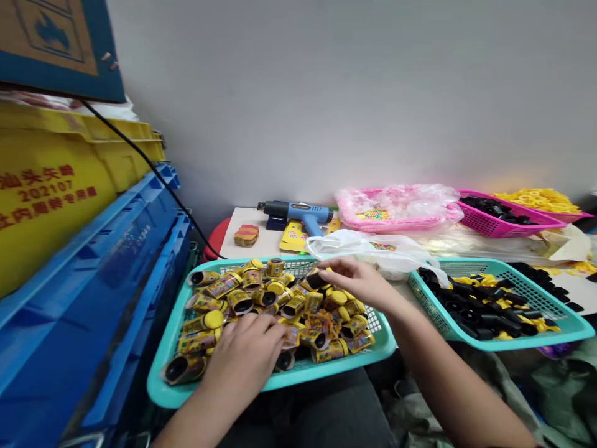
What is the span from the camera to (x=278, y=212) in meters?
0.637

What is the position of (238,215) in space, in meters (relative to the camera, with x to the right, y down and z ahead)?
(-0.211, -0.042, 0.738)

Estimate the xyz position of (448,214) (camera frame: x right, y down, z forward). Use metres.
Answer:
(0.452, -0.037, 0.535)

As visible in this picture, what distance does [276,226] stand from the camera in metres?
0.657

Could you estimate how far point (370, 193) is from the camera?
741 mm

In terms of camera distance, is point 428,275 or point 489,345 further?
point 428,275

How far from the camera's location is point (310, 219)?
62.3cm

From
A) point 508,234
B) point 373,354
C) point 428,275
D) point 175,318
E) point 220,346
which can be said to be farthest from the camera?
point 508,234

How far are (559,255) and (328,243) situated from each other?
3.214 feet

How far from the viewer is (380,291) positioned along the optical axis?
236 millimetres

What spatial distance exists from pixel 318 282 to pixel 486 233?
65.8 cm

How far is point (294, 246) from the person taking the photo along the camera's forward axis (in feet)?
1.909

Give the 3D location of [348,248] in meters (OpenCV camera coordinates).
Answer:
(0.131, 0.083, 0.490)

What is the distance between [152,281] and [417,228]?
0.698 meters

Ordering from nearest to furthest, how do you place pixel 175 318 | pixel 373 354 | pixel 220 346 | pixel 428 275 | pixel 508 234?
1. pixel 220 346
2. pixel 373 354
3. pixel 175 318
4. pixel 428 275
5. pixel 508 234

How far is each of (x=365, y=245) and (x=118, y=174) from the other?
21.71 inches

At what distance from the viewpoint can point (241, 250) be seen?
598 mm

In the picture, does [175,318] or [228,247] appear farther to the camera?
[228,247]

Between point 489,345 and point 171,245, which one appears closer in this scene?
point 489,345

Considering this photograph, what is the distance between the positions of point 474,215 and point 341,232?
1.592ft

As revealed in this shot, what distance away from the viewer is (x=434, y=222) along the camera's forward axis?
0.528 m

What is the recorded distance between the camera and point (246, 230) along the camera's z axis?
609mm

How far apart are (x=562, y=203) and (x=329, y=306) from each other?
1061mm
